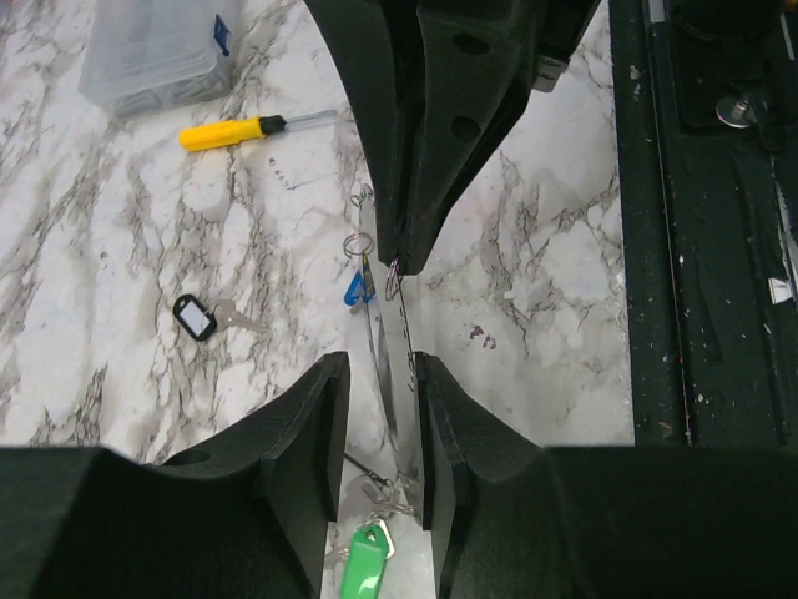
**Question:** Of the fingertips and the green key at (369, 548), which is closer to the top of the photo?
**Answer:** The fingertips

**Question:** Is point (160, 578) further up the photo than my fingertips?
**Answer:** No

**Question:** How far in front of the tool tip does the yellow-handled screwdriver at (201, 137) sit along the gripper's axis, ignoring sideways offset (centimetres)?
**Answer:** 30.5 centimetres

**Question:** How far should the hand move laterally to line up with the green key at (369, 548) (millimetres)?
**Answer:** Left: 13 millimetres

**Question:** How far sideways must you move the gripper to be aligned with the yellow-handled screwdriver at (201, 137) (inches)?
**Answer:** Left: 6.7 inches

